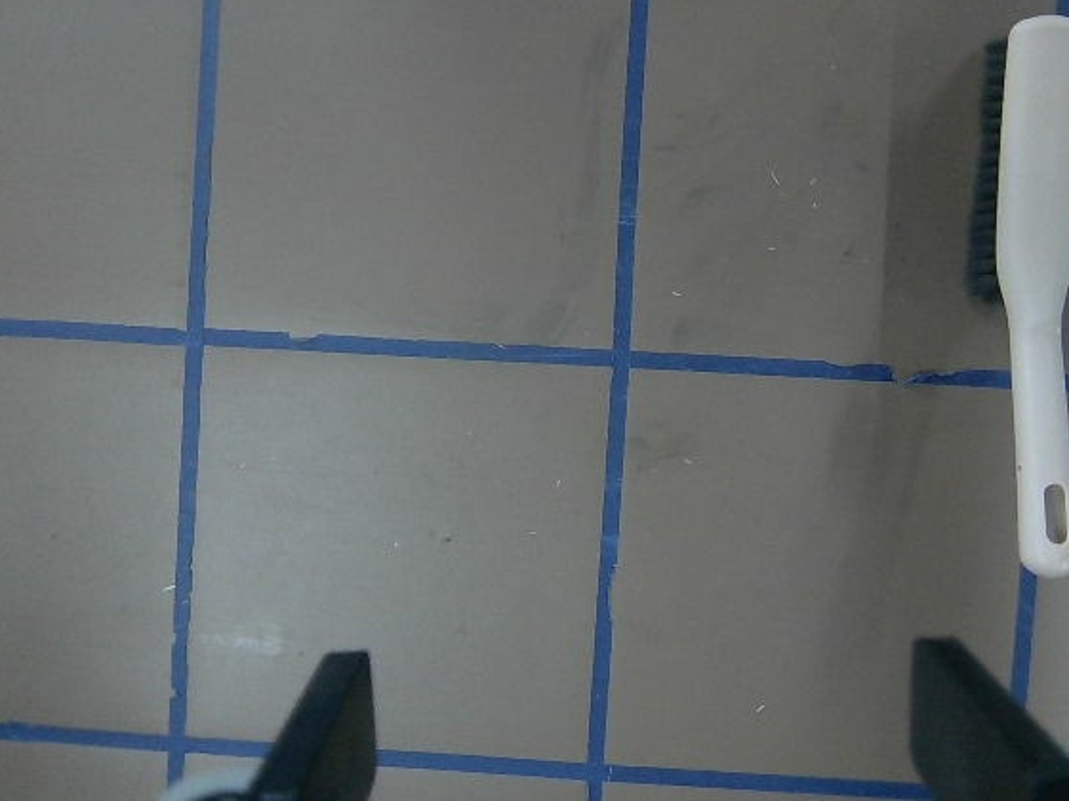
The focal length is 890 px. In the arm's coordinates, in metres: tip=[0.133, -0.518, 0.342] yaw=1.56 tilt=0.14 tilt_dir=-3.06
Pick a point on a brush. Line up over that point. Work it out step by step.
Brush: at (1026, 199)
Going straight down, the gripper lands at: (606, 469)
Offset right in the image ≈ 0.212 m
Offset up in the image ≈ 0.136 m
Image right, in the arm's axes = (cos(yaw), sin(yaw)) = (cos(1.56), sin(1.56)) = (0.011, 1.000)
Image up, in the arm's axes = (-sin(yaw), cos(yaw)) = (-1.000, 0.011)
Move = offset right × image right + offset up × image up = 0.212 × (0.011, 1.000) + 0.136 × (-1.000, 0.011) = (-0.134, 0.213) m
New position = tip + move = (0.133, -0.518) + (-0.134, 0.213) = (-0.001, -0.305) m
Distance to move = √((-0.134)² + 0.213²) = 0.252 m
Lined up before moving (within 0.02 m)? 0.252 ≥ 0.02, so no
